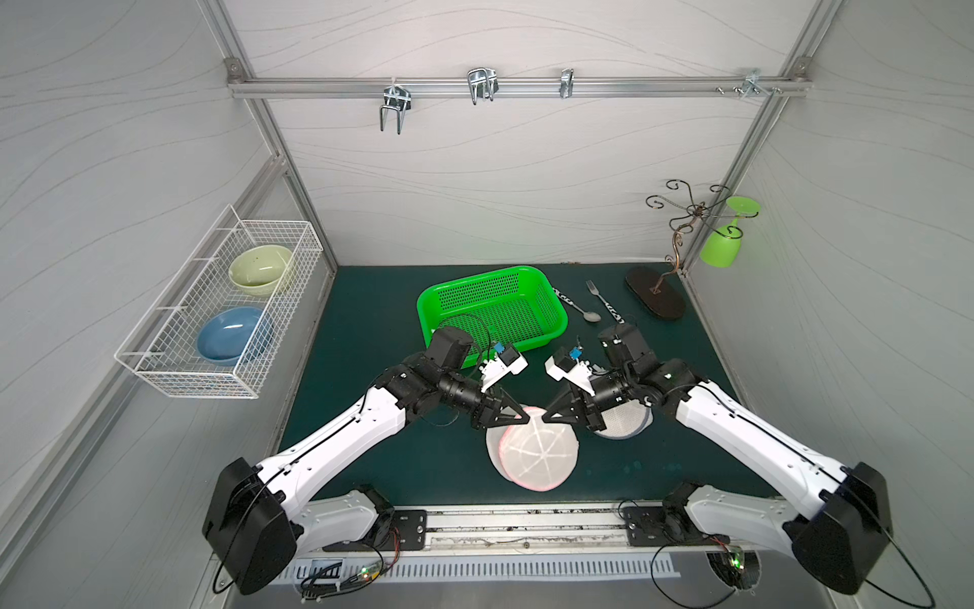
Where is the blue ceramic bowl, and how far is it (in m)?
(223, 337), 0.663 m
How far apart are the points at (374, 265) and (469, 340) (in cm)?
76.1
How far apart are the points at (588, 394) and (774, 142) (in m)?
0.798
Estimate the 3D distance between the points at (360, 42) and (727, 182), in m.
0.977
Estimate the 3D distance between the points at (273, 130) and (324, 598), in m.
1.001
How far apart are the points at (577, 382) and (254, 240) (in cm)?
73.6
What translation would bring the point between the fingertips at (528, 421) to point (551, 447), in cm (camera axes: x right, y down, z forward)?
4.2, 5.0, 0.9
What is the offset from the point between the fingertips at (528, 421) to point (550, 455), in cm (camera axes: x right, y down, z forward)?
4.2, 6.4, 1.0
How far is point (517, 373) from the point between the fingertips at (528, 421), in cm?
9.9
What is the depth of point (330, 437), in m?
0.470
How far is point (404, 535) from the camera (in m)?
0.742
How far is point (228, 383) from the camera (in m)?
0.564
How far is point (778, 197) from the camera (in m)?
0.880
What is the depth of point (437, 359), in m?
0.596
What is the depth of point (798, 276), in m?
0.825
